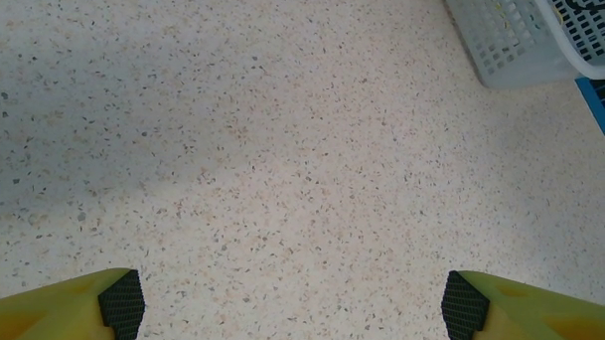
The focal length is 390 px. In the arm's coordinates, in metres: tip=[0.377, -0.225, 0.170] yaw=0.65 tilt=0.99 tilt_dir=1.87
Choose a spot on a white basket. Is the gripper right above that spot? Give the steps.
White basket: at (524, 38)
Spot straight below the gripper: (167, 307)
Error right in the image ≈ 0.306 m
Error up in the image ≈ 0.256 m
Image right, in the arm's axes = (cos(yaw), sin(yaw)) = (cos(0.65), sin(0.65)) = (0.796, 0.605)
Image up, in the arm's axes = (-sin(yaw), cos(yaw)) = (-0.605, 0.796)
Move = error right × image right + error up × image up = 0.306 × (0.796, 0.605) + 0.256 × (-0.605, 0.796) = (0.089, 0.389) m
Goal = tip + move = (0.377, -0.225) + (0.089, 0.389) = (0.466, 0.164) m
Length of the move = √(0.089² + 0.389²) = 0.399 m
Lined up (within 0.02 m)? 0.399 ≥ 0.02, so no
